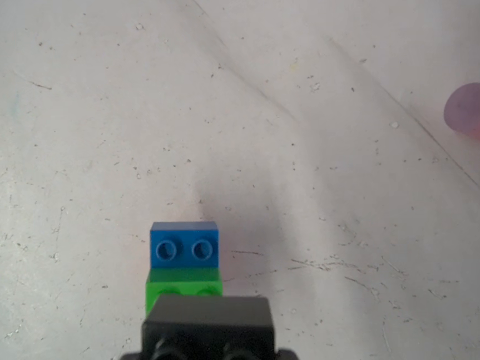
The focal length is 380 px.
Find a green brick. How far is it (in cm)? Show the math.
Location: (168, 281)
Edge pixels: (145, 291), (220, 274)
Span in the image = √((220 − 145)² + (291 − 274)²) = 77 px
Physical span ≈ 3.2 cm
Distance from the camera = focal length × physical span ÷ span in the image = 380 × 3.2 ÷ 77 = 15.8 cm
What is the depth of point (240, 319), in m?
0.090
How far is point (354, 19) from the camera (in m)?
0.229
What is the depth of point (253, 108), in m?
0.228
